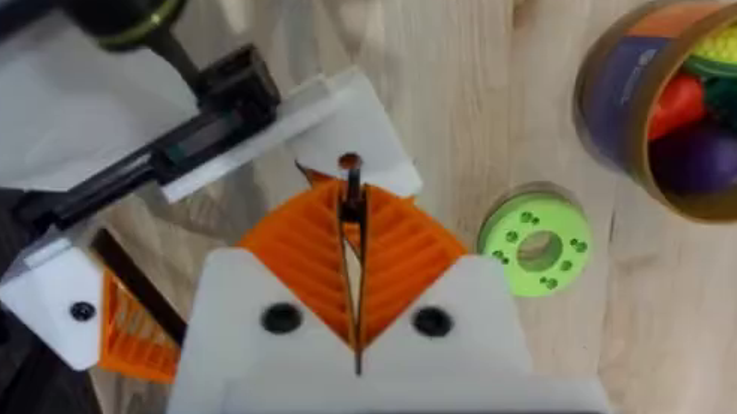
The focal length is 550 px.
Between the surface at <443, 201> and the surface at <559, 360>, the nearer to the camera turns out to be the surface at <443, 201>.
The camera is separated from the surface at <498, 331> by 137 mm.
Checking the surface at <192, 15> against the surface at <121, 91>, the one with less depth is the surface at <121, 91>.
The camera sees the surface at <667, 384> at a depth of 558 mm.
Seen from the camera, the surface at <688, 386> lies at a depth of 564 mm.
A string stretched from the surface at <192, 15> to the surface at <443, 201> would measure 229 mm.
